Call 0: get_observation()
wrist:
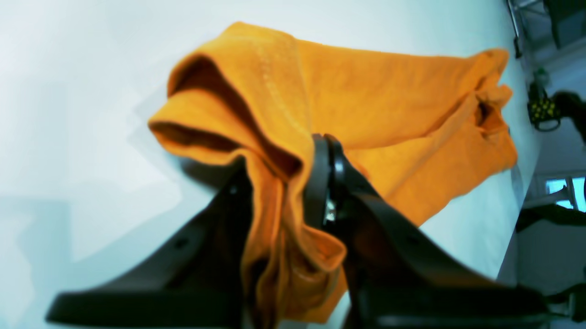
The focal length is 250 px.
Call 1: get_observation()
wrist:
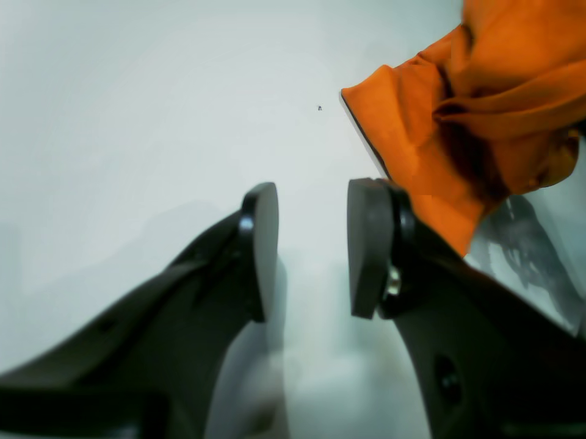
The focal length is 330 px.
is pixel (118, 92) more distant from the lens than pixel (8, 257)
yes
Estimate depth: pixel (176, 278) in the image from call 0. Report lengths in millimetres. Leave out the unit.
54
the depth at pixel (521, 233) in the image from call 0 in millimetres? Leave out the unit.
1135
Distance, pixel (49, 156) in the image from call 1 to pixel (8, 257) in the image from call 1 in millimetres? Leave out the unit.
44
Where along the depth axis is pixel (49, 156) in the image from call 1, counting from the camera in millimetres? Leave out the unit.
150
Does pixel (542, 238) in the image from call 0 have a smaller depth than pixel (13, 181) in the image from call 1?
no
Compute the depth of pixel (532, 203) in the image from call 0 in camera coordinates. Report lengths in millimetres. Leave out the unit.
1135
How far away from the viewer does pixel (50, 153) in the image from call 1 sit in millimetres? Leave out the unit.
150
